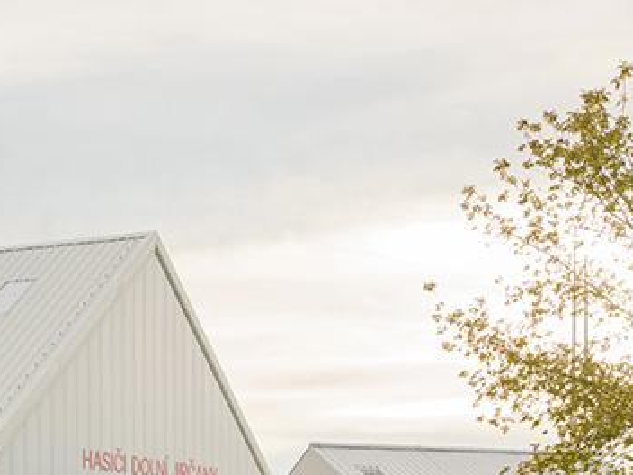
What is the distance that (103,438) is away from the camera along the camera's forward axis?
3535 cm

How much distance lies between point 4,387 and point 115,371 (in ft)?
13.4

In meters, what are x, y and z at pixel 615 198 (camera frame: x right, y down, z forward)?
(3.37, -0.43, 16.66)

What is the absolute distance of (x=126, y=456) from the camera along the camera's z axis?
36295 mm

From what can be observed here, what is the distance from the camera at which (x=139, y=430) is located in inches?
1458

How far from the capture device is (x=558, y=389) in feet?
52.9

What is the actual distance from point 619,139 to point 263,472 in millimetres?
28700

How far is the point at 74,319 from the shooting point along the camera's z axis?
3503cm

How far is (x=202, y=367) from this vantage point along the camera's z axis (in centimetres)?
4094

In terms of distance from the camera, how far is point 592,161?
16.5 metres

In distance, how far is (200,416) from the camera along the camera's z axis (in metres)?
40.3

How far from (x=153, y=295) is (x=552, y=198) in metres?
22.9

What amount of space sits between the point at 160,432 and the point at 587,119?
23.4 meters

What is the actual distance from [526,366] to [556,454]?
3.36 ft

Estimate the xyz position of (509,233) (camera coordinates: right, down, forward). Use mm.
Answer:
(2257, -51, 17288)

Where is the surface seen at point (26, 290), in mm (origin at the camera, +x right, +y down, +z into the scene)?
(-7453, 1362, 37900)

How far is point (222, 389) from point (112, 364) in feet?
20.2

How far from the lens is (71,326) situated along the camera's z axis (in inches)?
1368
